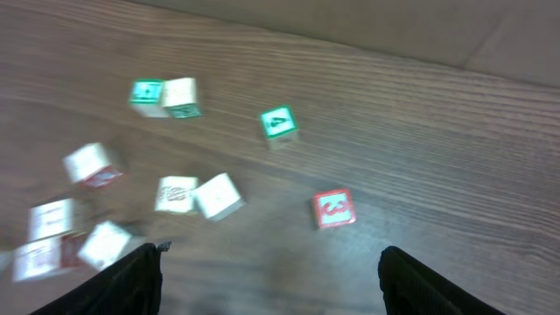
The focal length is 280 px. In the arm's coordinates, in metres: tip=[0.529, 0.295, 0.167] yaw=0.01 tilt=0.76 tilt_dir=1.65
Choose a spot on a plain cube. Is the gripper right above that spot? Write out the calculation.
Plain cube: at (176, 199)
Spot straight below the gripper: (291, 256)
Offset right in the image ≈ -0.102 m
Offset up in the image ≈ 0.047 m
Image right, in the arm's axes = (cos(yaw), sin(yaw)) = (cos(0.01), sin(0.01)) = (1.000, 0.010)
Image up, in the arm's axes = (-sin(yaw), cos(yaw)) = (-0.010, 1.000)
Move = offset right × image right + offset up × image up = -0.102 × (1.000, 0.010) + 0.047 × (-0.010, 1.000) = (-0.102, 0.046) m
Target = tip + move = (0.529, 0.295) + (-0.102, 0.046) = (0.427, 0.341) m
Distance to move = √((-0.102)² + 0.046²) = 0.112 m
Lined up (within 0.02 m)? 0.112 ≥ 0.02, so no
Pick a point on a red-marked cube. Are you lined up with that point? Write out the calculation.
Red-marked cube: at (335, 213)
Spot straight below the gripper: (291, 256)
Offset right in the image ≈ 0.037 m
Offset up in the image ≈ 0.034 m
Image right, in the arm's axes = (cos(yaw), sin(yaw)) = (cos(0.01), sin(0.01)) = (1.000, 0.010)
Image up, in the arm's axes = (-sin(yaw), cos(yaw)) = (-0.010, 1.000)
Move = offset right × image right + offset up × image up = 0.037 × (1.000, 0.010) + 0.034 × (-0.010, 1.000) = (0.037, 0.034) m
Target = tip + move = (0.529, 0.295) + (0.037, 0.034) = (0.566, 0.329) m
Distance to move = √(0.037² + 0.034²) = 0.050 m
Lined up (within 0.02 m)? 0.050 ≥ 0.02, so no
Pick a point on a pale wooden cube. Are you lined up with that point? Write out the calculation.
Pale wooden cube: at (219, 198)
Spot straight below the gripper: (291, 256)
Offset right in the image ≈ -0.063 m
Offset up in the image ≈ 0.049 m
Image right, in the arm's axes = (cos(yaw), sin(yaw)) = (cos(0.01), sin(0.01)) = (1.000, 0.010)
Image up, in the arm's axes = (-sin(yaw), cos(yaw)) = (-0.010, 1.000)
Move = offset right × image right + offset up × image up = -0.063 × (1.000, 0.010) + 0.049 × (-0.010, 1.000) = (-0.063, 0.048) m
Target = tip + move = (0.529, 0.295) + (-0.063, 0.048) = (0.466, 0.343) m
Distance to move = √((-0.063)² + 0.048²) = 0.079 m
Lined up (within 0.02 m)? 0.079 ≥ 0.02, so no
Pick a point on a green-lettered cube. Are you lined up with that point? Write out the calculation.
Green-lettered cube: at (278, 122)
Spot straight below the gripper: (291, 256)
Offset right in the image ≈ -0.010 m
Offset up in the image ≈ 0.118 m
Image right, in the arm's axes = (cos(yaw), sin(yaw)) = (cos(0.01), sin(0.01)) = (1.000, 0.010)
Image up, in the arm's axes = (-sin(yaw), cos(yaw)) = (-0.010, 1.000)
Move = offset right × image right + offset up × image up = -0.010 × (1.000, 0.010) + 0.118 × (-0.010, 1.000) = (-0.011, 0.118) m
Target = tip + move = (0.529, 0.295) + (-0.011, 0.118) = (0.518, 0.413) m
Distance to move = √((-0.011)² + 0.118²) = 0.119 m
Lined up (within 0.02 m)? 0.119 ≥ 0.02, so no
